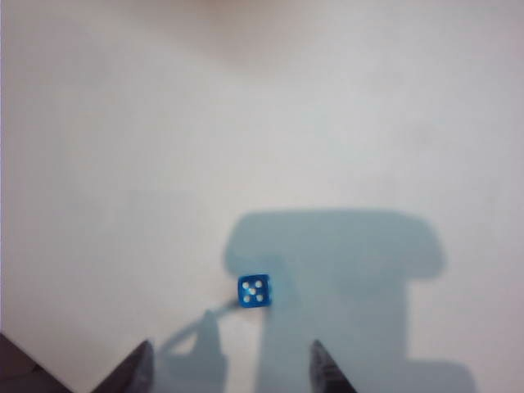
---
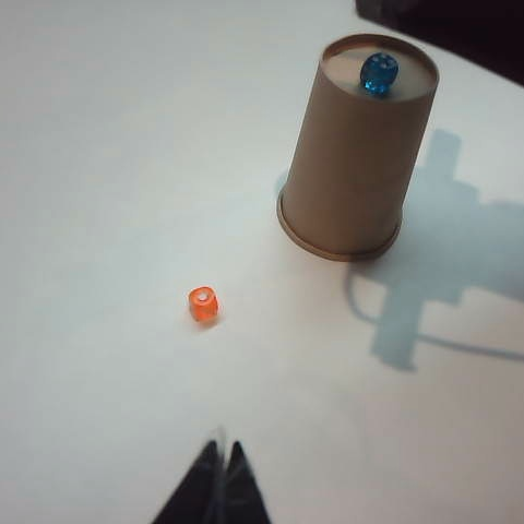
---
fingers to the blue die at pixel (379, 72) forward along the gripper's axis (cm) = 15.3
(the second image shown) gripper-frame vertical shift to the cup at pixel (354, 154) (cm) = up by 1.5
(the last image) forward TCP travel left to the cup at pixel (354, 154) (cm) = 15.3
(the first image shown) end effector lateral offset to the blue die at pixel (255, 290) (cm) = right by 0.4
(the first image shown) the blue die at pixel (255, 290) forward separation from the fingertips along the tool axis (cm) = 3.6
